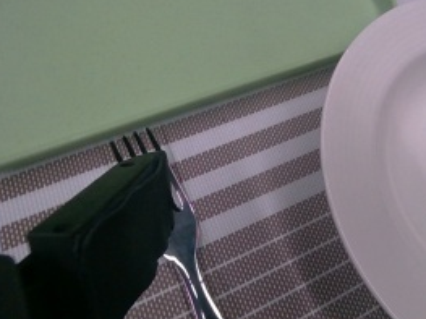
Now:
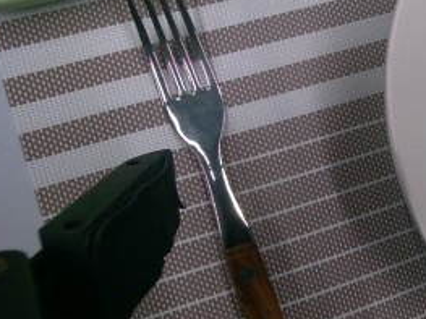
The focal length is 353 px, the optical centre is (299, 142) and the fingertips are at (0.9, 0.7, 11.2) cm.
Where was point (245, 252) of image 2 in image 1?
out of view
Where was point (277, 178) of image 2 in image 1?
[250, 278]
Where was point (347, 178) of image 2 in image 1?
[312, 268]
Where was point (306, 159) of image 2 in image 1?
[274, 256]
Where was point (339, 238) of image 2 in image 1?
out of view
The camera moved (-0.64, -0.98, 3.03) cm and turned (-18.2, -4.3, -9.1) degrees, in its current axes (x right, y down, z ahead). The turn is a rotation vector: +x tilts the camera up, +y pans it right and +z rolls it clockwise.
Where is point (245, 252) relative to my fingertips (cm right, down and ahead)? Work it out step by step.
In image 1: out of view, so can't triangulate
Depth ≈ 14.3 cm
Right of the camera = (x − centre x) × depth ÷ focal length = (245 − 299) × 14.3 ÷ 353 = -2.2 cm
Down from the camera = (y − centre y) × depth ÷ focal length = (252 − 142) × 14.3 ÷ 353 = 4.5 cm
Offset = (right, down, depth) − fingertips = (-2.2, 4.5, 14.3) − (0.9, 0.7, 11.2) = (-3.1, 3.8, 3.1) cm
Between the fingers? no
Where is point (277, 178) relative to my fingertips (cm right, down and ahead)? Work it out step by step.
In image 1: (250, 278)
Lens distortion: small
Without the rotation = (250, 278) rotated by (18.2, 4.3, 9.1) degrees = (268, 153)
Disparity in y = 153 − 178 = -25 px
Pixels from centre = 153 − 142 = 11 px
Depth = (focal length × move down − pixels from centre × move ahead) ÷ disparity = (353 × (-0.98) − 11 × 3.03) ÷ (-25) = (-345.94 − 33.33) ÷ (-25) = -379.27 ÷ (-25) = 15.2 cm
Right of the camera = (x − centre x) × depth ÷ focal length = (277 − 299) × 15.2 ÷ 353 = -0.9 cm
Down from the camera = (y − centre y) × depth ÷ focal length = (178 − 142) × 15.2 ÷ 353 = 1.6 cm
Offset = (right, down, depth) − fingertips = (-0.9, 1.6, 15.2) − (0.9, 0.7, 11.2) = (-1.8, 0.9, 4.0) cm
Between the fingers? no
